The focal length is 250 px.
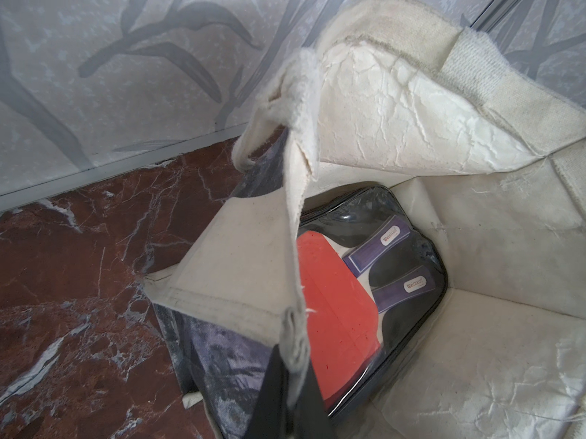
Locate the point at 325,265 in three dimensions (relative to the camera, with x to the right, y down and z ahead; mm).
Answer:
(36, 48, 281)

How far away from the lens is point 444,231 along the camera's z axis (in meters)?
0.310

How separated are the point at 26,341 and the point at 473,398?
0.463m

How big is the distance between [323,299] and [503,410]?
16.5cm

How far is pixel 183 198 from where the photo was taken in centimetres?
36.5

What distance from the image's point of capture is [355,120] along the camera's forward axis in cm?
20.1

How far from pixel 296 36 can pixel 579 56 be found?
1.801 feet

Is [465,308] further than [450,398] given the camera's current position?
Yes

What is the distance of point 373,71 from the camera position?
0.568ft

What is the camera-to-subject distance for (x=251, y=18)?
29.7cm

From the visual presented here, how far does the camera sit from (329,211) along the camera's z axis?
31.1 centimetres

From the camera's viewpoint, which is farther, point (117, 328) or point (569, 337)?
point (117, 328)

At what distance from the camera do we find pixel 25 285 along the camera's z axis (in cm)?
28.8

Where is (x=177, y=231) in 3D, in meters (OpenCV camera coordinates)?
(-0.165, 0.015, 0.350)

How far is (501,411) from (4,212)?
0.569 m

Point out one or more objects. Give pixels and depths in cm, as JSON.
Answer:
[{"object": "glossy rectangular paddle case", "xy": [407, 262], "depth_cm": 31.3}, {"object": "crinkled canvas bag", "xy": [491, 247], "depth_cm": 25.9}]

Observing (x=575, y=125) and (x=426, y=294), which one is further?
(x=426, y=294)

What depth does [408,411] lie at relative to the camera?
0.785ft
